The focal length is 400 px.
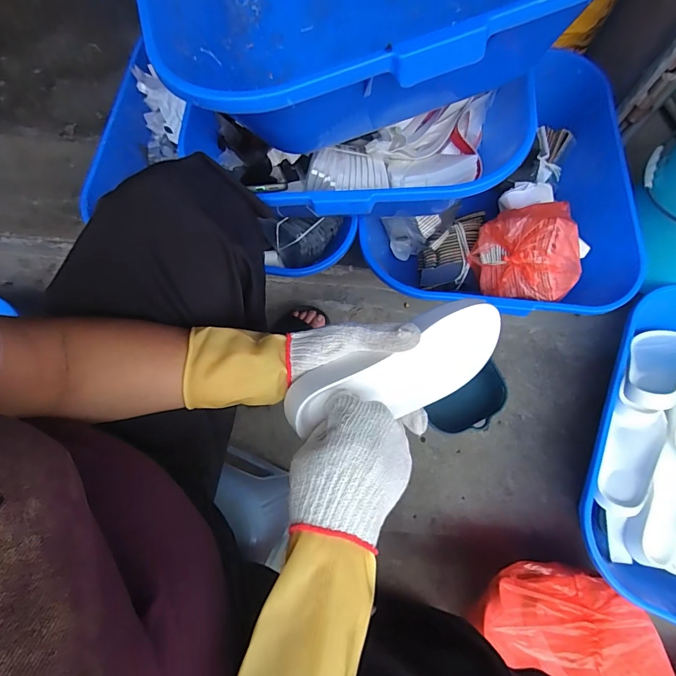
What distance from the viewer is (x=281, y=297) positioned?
965mm

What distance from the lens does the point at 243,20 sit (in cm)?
63.3

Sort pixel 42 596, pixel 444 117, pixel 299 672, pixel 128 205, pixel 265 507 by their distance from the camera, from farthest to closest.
1. pixel 444 117
2. pixel 265 507
3. pixel 128 205
4. pixel 299 672
5. pixel 42 596

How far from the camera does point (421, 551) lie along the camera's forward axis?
2.566 feet

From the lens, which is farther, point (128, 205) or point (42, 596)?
point (128, 205)

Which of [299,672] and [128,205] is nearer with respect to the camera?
[299,672]

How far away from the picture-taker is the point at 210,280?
1.394 ft

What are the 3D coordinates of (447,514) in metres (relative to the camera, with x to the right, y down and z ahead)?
(0.221, 0.357, 0.807)

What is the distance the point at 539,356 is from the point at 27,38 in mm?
1684

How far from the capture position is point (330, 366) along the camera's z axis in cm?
39.6

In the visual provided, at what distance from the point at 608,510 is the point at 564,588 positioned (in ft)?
0.499

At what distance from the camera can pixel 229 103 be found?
1.166 ft

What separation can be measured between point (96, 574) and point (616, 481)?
0.802m

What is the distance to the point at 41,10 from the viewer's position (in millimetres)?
1172

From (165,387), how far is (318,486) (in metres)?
0.165

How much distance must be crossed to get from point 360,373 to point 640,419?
67.4cm

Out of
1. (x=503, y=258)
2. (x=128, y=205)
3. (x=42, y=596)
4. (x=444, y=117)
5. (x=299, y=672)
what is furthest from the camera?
(x=503, y=258)

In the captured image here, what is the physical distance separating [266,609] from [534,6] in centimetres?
52.0

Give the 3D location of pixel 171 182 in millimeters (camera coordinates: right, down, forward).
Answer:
(-178, -166, 426)

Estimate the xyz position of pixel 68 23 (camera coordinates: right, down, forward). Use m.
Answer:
(-0.779, -0.908, 1.150)

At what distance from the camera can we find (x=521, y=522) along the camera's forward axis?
0.811 meters

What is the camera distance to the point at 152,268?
0.415m

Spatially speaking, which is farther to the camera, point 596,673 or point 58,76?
point 58,76
